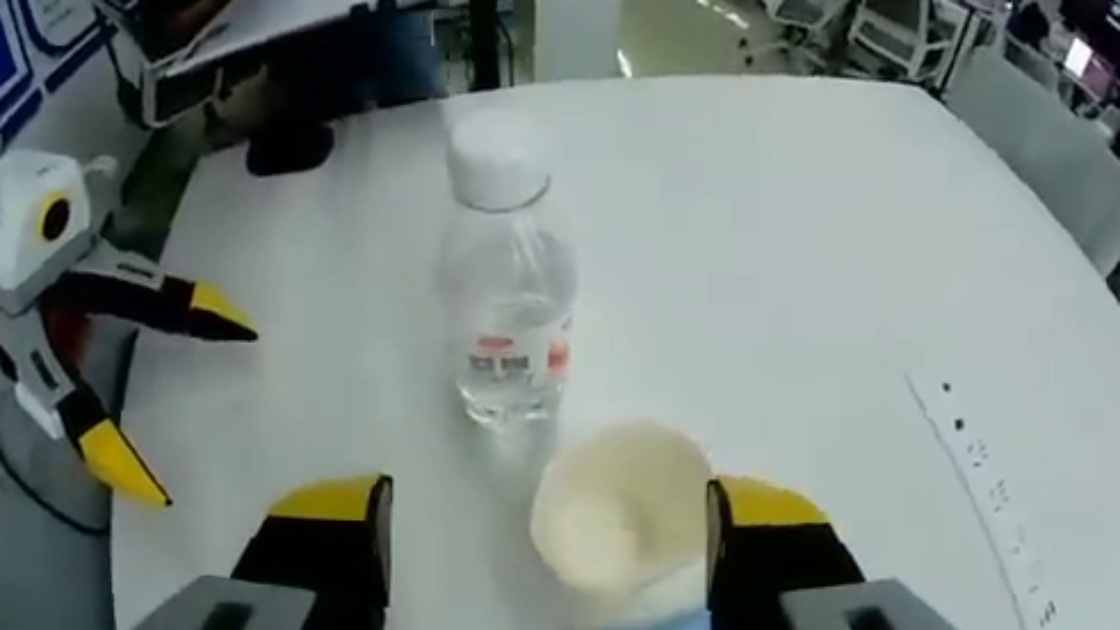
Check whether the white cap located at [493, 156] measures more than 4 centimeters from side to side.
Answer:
no
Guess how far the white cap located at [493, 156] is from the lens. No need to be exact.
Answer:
14 centimeters or so.
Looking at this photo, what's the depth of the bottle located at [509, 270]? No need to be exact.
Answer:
It's 16 centimeters away.
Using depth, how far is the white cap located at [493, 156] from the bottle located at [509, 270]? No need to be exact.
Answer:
~4 centimeters
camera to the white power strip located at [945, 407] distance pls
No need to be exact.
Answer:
Looks like 26 centimeters.
